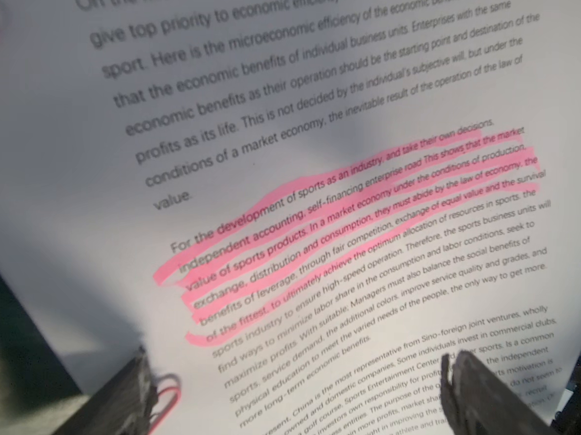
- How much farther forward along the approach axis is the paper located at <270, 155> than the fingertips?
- 2.6 centimetres
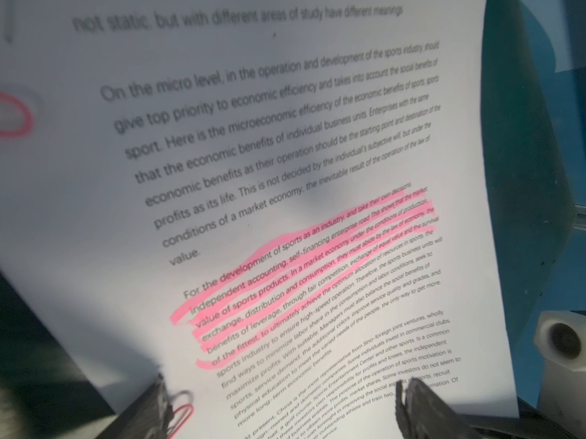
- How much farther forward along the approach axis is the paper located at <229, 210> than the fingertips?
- 2.2 centimetres
